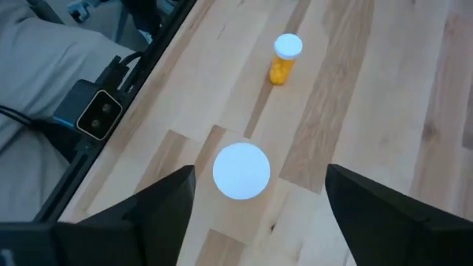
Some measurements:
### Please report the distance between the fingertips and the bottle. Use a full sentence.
The bottle sits 166 mm from the gripper's fingertips.

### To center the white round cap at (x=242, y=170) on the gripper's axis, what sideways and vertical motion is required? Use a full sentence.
The in-plane displacement from the gripper axis to the white round cap at (x=242, y=170) amounts to 9 mm left and 37 mm down.

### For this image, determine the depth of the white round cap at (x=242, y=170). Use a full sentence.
The image puts the white round cap at (x=242, y=170) at a depth of 189 mm.

